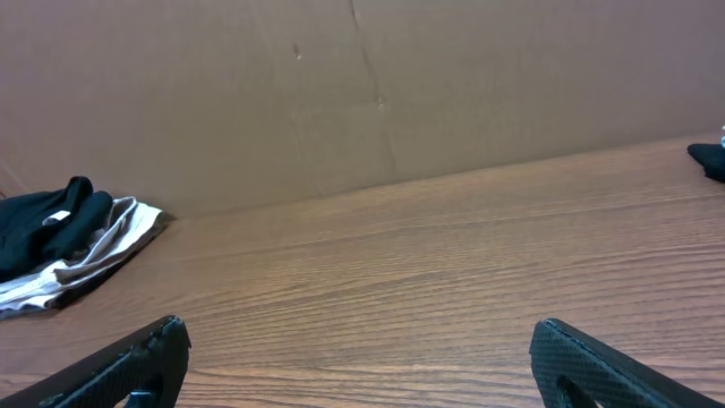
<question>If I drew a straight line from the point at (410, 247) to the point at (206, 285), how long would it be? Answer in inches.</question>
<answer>11.3 inches</answer>
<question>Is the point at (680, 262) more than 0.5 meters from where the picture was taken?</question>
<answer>nope</answer>
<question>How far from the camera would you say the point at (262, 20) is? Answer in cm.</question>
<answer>55.1 centimeters</answer>
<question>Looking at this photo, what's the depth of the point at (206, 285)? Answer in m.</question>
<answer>0.509 meters</answer>
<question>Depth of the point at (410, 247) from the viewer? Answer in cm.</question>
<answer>45.8 centimeters</answer>
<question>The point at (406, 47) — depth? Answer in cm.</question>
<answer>53.9 centimeters</answer>
